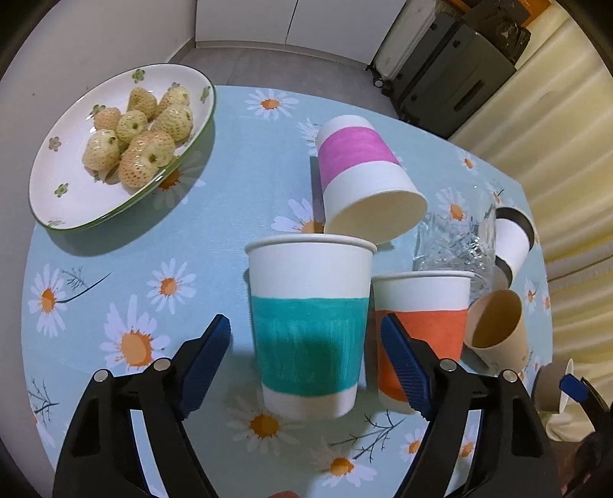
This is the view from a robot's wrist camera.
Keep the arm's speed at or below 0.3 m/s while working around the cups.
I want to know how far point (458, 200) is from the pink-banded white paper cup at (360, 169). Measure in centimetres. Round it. Around 20 cm, point to point.
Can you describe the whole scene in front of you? Your black gripper fingers are over a table covered with a light blue daisy-print cloth, where several paper cups with coloured bands stand or lie near a clear glass and some smaller cups. A white bowl of pale, bumpy fruit-like items sits at the upper left. Behind the table are a grey floor, a dark case and a cream curtain.
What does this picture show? It shows your gripper above a flowery blue tablecloth with colour-banded paper cups, a clear glass and a bowl of bumpy, pale fruit-like items.
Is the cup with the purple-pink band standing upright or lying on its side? It is lying on its side.
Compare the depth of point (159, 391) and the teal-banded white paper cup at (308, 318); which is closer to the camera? Point (159, 391), it seems.
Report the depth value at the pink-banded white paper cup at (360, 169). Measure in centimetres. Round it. Close to 14 cm.
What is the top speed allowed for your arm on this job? 0.3 m/s
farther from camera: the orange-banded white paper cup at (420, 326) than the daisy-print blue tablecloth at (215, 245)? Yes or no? no
